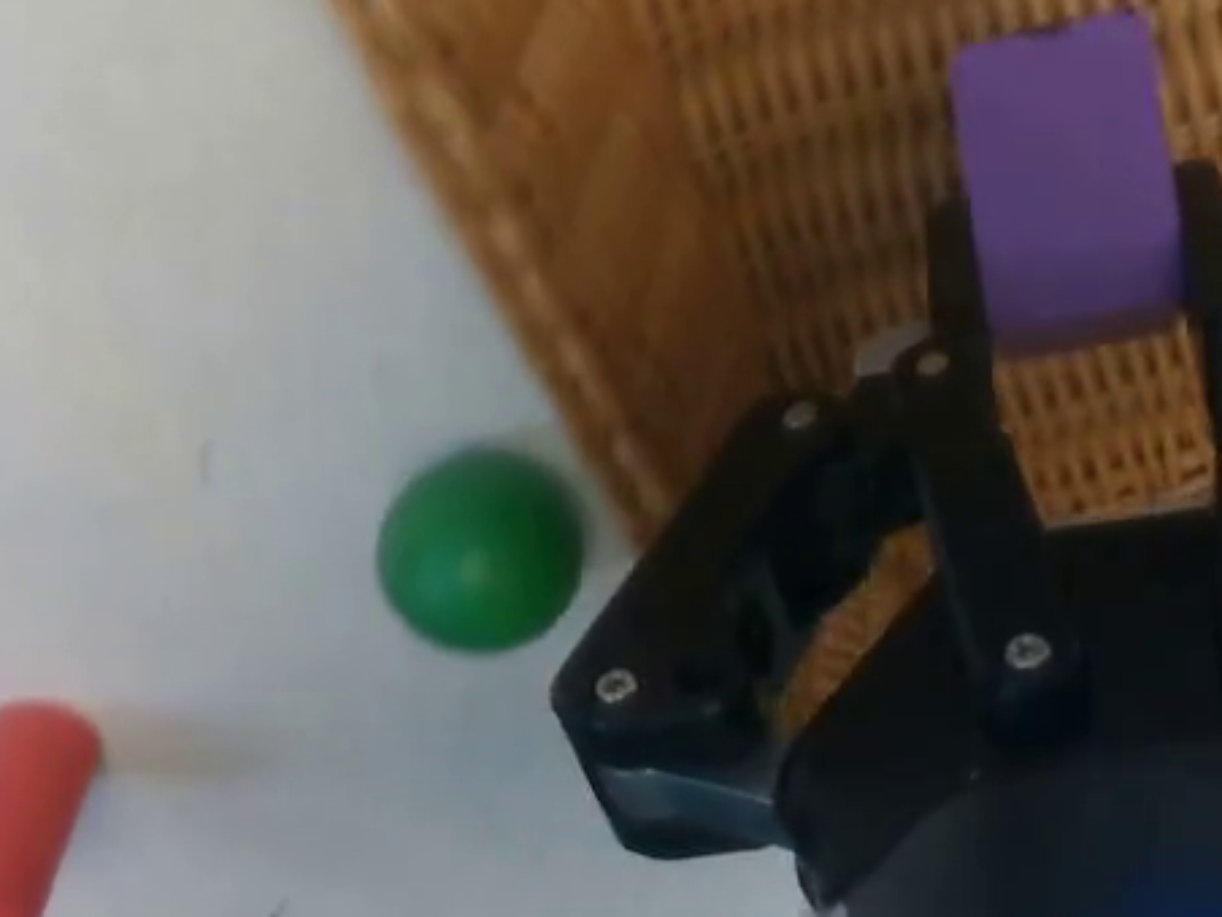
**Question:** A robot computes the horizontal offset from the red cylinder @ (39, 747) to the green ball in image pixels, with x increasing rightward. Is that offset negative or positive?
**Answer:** Positive

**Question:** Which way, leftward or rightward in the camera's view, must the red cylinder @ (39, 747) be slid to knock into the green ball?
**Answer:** Rightward

